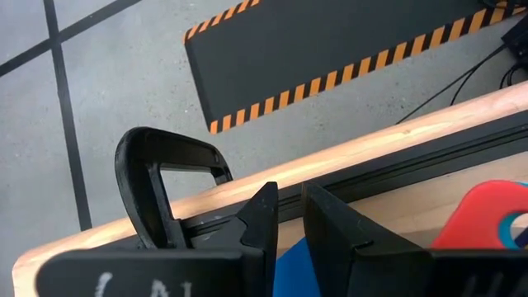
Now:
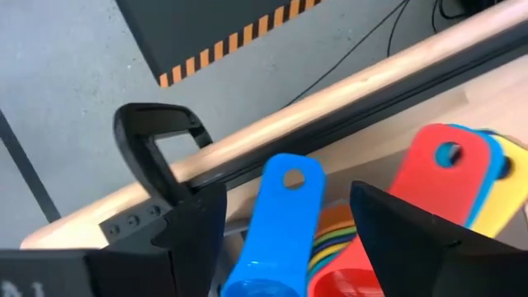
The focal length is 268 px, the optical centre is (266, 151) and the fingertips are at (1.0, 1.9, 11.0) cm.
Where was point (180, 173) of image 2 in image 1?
[178, 209]
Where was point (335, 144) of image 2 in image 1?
[359, 203]
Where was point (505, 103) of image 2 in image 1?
out of view
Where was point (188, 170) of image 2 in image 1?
[190, 207]
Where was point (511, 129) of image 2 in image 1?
out of view
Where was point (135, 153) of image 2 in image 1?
[130, 177]
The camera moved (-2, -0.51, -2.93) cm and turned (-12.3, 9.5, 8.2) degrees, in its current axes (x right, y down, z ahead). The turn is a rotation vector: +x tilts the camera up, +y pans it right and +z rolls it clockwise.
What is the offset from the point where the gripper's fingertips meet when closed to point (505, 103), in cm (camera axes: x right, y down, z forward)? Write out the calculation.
In image 1: out of view, so can't triangulate
Estimated depth ≈ 18.3 cm
Right of the camera ≈ 16.6 cm
Down from the camera ≈ -3.3 cm
From the fingertips = (right, down, depth) - fingertips = (16.6, -3.3, 18.3) - (1.0, 1.9, 11.0) = (15.6, -5.2, 7.3) cm
Between the fingers? no
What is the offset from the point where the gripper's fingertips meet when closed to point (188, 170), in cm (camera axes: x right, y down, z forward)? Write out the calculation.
In image 1: (190, 207)
Lens distortion: small
Without the rotation = (190, 207) rotated by (12.3, -9.5, -8.2) degrees = (147, 164)
Shift in x = 147 - 188 = -41 px
Pixels from centre = 147 - 266 = -119 px
Depth = (focal length * move right - pixels from centre * move ahead) / shift = (268 * (-2) - (-119) * (-2.93)) / (-41) = (-536 - 348.67) / (-41) = -884.67 / (-41) = 21.6 cm
Right of the camera = (x - centre x) * depth / focal length = (188 - 266) * 21.6 / 268 = -6.3 cm
Down from the camera = (y - centre y) * depth / focal length = (170 - 151) * 21.6 / 268 = 1.5 cm
From the fingertips = (right, down, depth) - fingertips = (-6.3, 1.5, 21.6) - (1.0, 1.9, 11.0) = (-7.3, -0.4, 10.6) cm
Between the fingers? no
